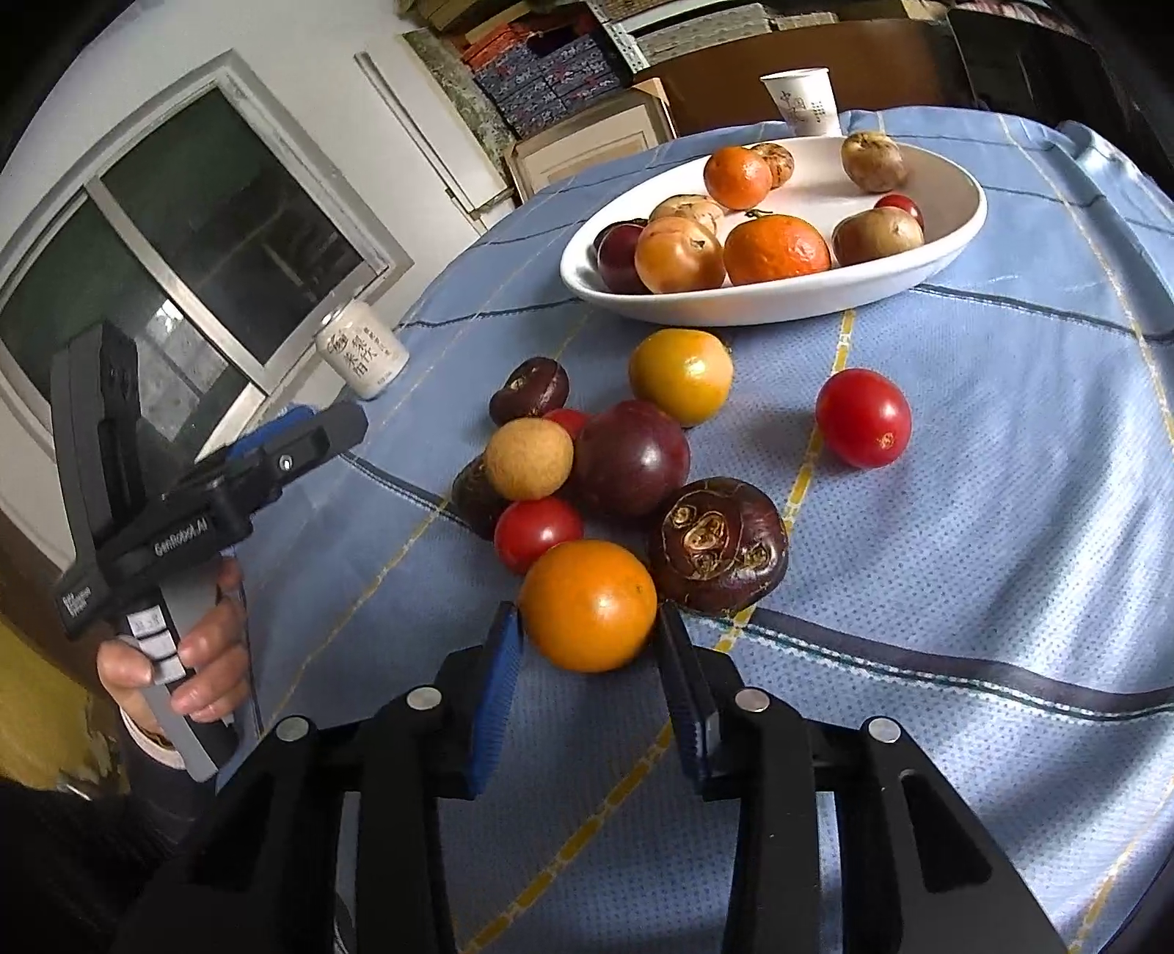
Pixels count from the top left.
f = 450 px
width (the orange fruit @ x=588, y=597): 3 centimetres.
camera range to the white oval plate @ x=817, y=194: 23 centimetres.
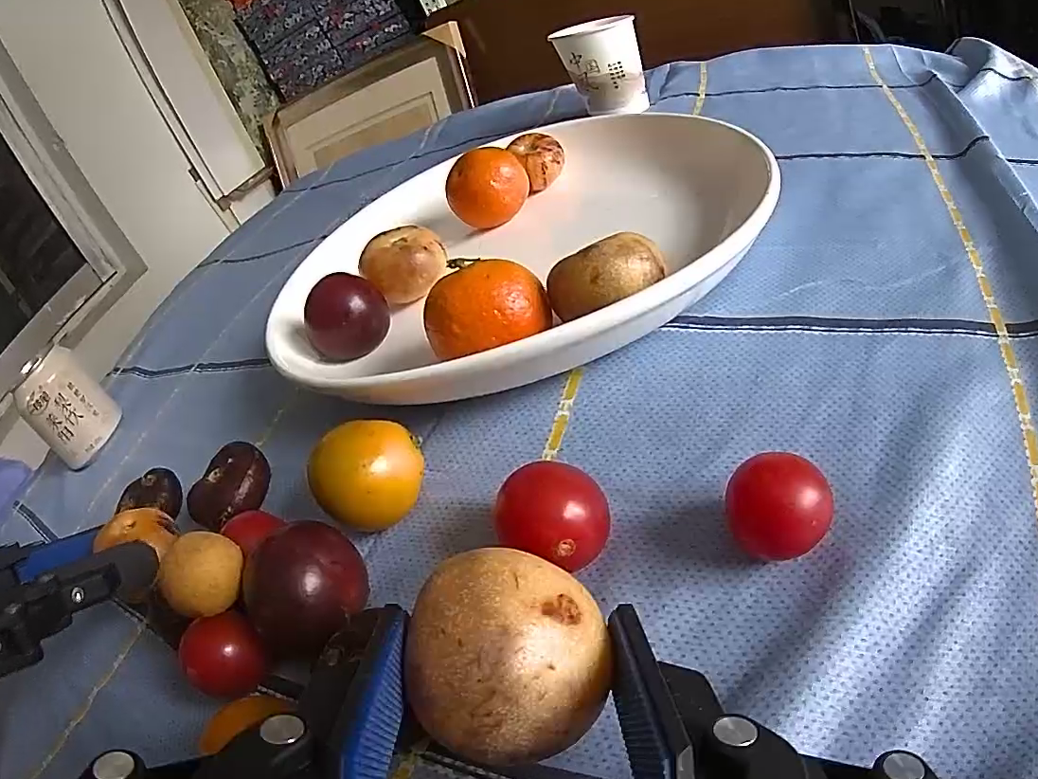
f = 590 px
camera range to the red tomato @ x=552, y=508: 15 centimetres.
